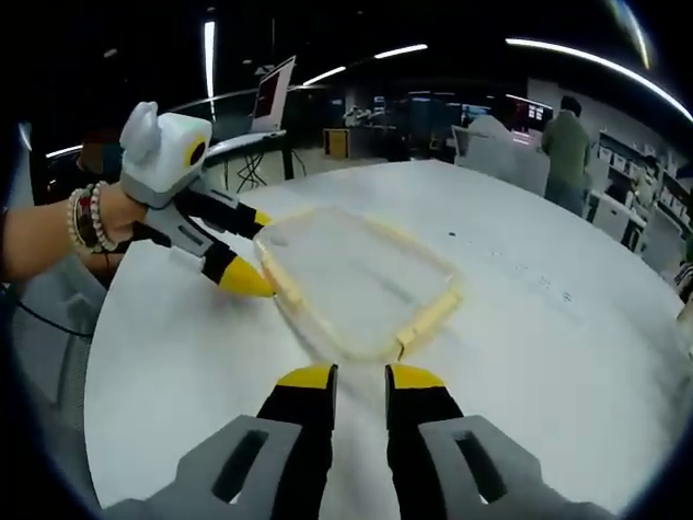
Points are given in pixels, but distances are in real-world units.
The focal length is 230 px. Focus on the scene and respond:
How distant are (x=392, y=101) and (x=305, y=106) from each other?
202.2 centimetres

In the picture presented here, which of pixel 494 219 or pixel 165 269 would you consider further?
pixel 494 219

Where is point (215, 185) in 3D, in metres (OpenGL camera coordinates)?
(-0.139, 0.079, -0.208)

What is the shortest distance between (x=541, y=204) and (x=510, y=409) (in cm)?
72.7

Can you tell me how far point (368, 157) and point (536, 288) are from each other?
546.1 centimetres

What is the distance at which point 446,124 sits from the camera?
4052 millimetres

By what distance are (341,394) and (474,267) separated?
230 millimetres

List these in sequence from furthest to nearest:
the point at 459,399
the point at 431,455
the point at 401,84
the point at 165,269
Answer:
the point at 401,84, the point at 165,269, the point at 459,399, the point at 431,455

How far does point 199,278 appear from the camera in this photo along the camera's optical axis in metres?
0.277

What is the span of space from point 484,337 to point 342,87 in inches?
238.00

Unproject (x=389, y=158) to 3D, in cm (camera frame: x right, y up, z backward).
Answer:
(99.8, 243.2, -508.3)

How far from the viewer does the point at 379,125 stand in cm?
482.6

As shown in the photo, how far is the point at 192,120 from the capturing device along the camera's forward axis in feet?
0.403

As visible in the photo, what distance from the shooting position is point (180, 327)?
202mm

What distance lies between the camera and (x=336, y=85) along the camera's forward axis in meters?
4.427

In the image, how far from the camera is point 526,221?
0.408 metres

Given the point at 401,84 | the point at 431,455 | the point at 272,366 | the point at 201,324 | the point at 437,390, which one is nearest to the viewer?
the point at 431,455

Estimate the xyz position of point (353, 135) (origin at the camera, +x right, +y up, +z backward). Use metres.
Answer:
(0.126, 2.828, -4.708)

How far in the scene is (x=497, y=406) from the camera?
0.407 ft

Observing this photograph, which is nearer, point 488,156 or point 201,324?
point 201,324

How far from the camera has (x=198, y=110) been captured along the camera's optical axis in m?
3.803

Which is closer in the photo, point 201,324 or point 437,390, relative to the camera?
point 437,390

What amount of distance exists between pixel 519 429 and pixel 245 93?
20.314ft
